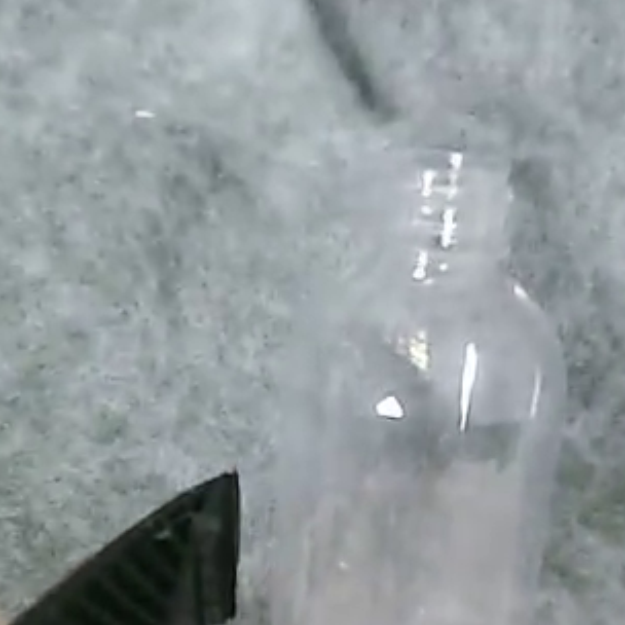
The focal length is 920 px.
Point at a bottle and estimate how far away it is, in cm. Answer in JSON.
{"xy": [434, 438], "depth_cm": 16.0}
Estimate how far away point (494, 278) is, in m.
0.154
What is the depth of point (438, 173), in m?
0.147
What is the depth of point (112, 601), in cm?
10.5
